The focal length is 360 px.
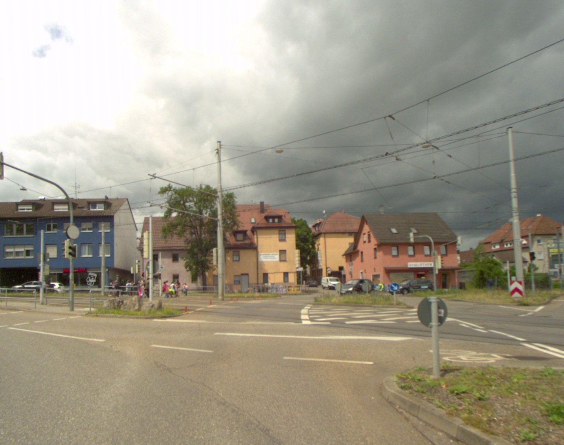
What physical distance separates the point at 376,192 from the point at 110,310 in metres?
12.0

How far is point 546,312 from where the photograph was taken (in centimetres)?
1678

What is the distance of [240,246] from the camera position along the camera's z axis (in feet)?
148

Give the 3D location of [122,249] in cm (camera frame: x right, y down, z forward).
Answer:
(-2148, 350, 4558)

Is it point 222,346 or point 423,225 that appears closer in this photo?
point 222,346

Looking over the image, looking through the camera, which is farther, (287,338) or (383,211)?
(383,211)

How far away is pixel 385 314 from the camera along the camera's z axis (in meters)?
15.6

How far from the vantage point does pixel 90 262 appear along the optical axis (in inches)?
1631

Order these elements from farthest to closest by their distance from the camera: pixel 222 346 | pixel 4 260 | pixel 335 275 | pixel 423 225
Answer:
pixel 335 275
pixel 423 225
pixel 4 260
pixel 222 346

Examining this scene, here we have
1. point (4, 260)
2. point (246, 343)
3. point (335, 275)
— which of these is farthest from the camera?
point (335, 275)

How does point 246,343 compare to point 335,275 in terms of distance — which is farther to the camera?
point 335,275

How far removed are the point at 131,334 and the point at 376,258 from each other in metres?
44.4

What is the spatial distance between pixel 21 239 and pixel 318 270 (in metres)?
54.3

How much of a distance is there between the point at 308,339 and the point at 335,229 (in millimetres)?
65759

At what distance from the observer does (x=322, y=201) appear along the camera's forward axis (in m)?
17.2

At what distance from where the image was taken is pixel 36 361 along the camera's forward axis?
6.27m

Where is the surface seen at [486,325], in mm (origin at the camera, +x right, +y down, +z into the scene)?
(6546, 3415, 12270)

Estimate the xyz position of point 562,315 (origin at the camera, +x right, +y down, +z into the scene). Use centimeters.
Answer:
(1084, 378, 1531)

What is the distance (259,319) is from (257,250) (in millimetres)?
31880

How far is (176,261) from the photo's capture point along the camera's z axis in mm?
43472

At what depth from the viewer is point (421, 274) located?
158 feet

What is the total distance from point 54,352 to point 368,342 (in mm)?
7542

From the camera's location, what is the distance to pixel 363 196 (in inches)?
638
